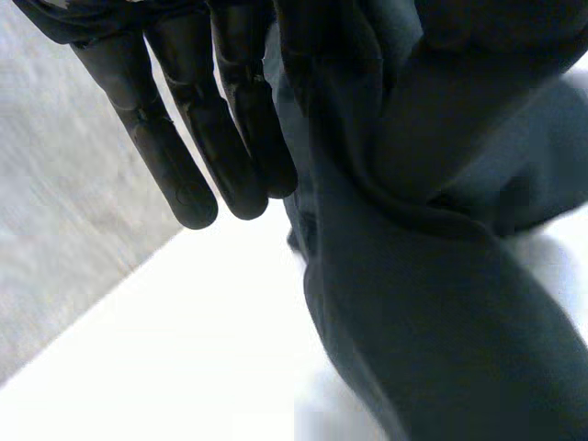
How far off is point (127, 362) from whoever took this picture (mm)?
~411 mm
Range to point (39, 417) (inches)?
~16.4 in
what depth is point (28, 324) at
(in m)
~0.573 m
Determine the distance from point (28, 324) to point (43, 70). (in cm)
~40.9 cm
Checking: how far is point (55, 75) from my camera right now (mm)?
~582 mm
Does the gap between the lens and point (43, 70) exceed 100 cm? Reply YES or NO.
NO
